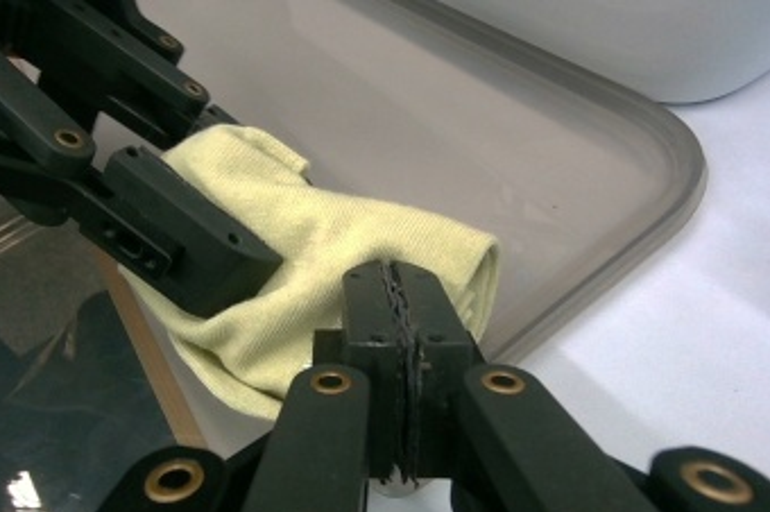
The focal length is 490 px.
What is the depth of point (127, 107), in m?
0.139
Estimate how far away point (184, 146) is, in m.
0.098
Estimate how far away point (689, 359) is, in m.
0.116
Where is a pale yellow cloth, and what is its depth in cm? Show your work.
Position in the image: (331, 232)
Edges: (246, 413), (346, 195)
Span in the image = √((346 - 246)² + (413 - 195)²) = 240 px
Physical span ≈ 4.6 cm
Depth = focal length × physical span / span in the image = 490 × 4.6 / 240 = 9.4 cm
